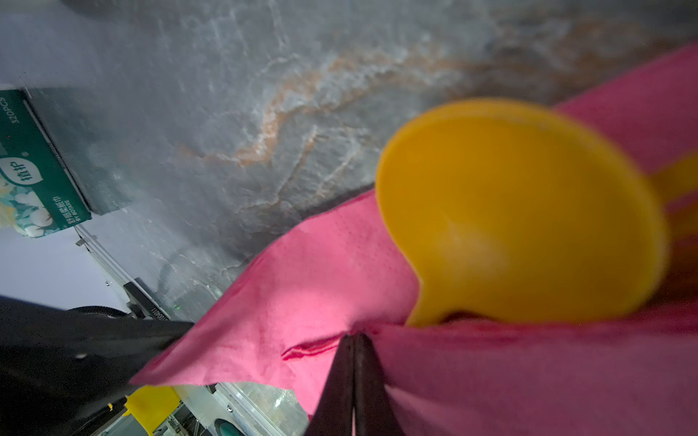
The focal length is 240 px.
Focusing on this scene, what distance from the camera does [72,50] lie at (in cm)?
13.6

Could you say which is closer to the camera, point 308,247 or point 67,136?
point 308,247

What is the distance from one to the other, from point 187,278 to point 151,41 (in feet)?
0.52

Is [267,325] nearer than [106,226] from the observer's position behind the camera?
Yes

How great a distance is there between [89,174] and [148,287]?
14.2 centimetres

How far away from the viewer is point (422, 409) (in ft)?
0.22

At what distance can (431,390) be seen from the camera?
6.4 cm

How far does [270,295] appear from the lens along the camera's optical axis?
106mm

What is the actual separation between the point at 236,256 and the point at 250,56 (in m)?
0.09

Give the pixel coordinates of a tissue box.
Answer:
(33,181)

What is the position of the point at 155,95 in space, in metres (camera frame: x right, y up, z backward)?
(-0.087, 0.047, -0.107)

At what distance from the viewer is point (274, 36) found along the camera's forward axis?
6.3cm

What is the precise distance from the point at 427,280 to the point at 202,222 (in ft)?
0.41

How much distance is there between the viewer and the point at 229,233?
122mm

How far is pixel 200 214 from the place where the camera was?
0.433ft

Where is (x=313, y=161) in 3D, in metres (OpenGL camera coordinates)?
(-0.012, 0.014, -0.073)

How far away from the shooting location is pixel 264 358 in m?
0.12
